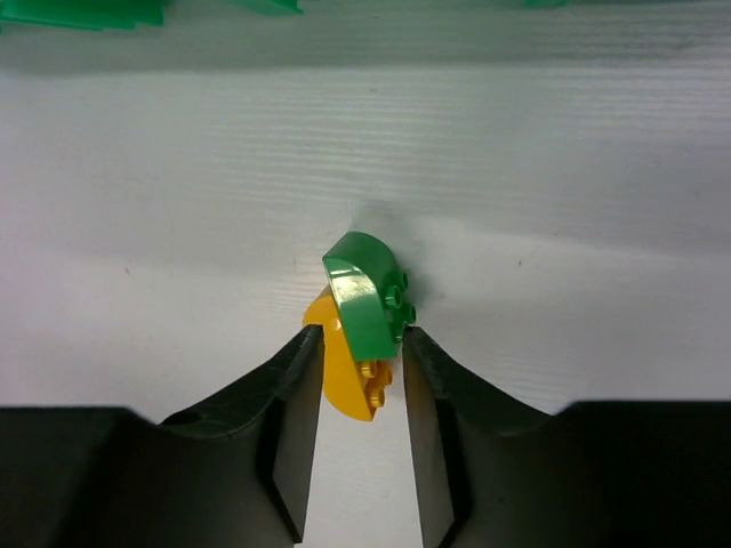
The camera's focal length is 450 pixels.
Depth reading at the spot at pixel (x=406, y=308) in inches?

~7.4 inches.

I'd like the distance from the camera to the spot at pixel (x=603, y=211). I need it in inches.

~6.6 inches.

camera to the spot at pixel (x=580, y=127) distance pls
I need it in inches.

~6.3 inches.

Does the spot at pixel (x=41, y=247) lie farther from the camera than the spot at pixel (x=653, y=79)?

Yep.

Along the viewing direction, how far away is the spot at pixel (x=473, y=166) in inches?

~6.9 inches.

